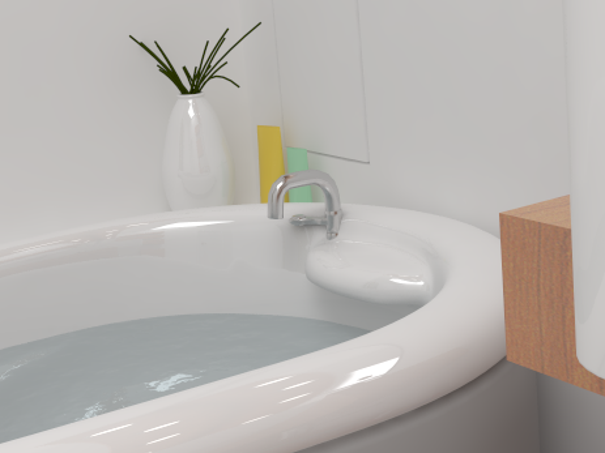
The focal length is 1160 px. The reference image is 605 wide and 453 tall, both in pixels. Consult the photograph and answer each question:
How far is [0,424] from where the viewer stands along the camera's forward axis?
4.31 ft

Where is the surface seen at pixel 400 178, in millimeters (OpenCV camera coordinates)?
(138, -68, 1623)

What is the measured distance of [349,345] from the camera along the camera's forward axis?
3.46ft

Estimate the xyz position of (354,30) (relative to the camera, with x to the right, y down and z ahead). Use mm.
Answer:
(74, -280, 1646)

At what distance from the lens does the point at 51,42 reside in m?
1.76

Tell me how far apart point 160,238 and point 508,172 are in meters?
0.50

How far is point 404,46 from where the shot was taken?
1.55m

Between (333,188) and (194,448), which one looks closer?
(194,448)

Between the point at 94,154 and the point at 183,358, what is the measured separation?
19.1 inches

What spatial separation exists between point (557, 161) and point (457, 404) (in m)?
0.39

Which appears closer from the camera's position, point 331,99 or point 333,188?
point 333,188

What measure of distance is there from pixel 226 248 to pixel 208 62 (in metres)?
0.41

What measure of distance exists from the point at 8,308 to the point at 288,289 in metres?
0.36

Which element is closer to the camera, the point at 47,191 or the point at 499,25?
the point at 499,25

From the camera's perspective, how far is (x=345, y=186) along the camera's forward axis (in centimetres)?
175

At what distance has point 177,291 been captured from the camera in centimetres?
162

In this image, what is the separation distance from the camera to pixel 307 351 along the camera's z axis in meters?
1.45

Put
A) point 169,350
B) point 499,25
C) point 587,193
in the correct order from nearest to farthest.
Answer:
1. point 587,193
2. point 499,25
3. point 169,350

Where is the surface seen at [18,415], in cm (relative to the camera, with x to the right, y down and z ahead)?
(-31, 21, 133)

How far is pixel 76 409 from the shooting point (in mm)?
1328

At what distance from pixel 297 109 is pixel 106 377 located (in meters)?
0.59

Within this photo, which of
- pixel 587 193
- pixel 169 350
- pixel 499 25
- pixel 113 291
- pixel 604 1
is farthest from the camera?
pixel 113 291

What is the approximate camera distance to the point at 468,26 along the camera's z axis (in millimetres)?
1432
